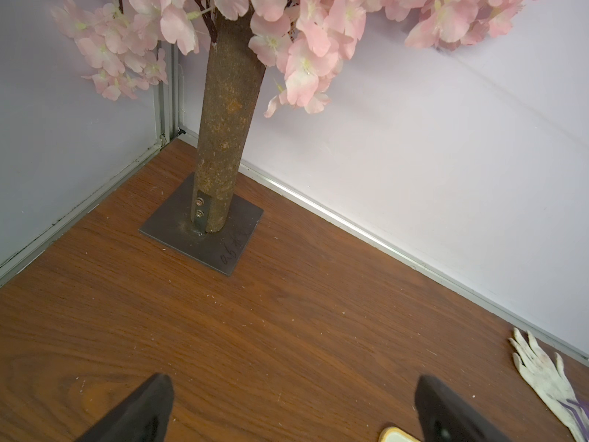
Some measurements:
the tree trunk seen at (226, 145) camera range (centimetres): 28
the glove seen at (543, 377) depth from viewpoint (centimetres): 47
the point at (323, 378) z distance from camera (centimetres): 32
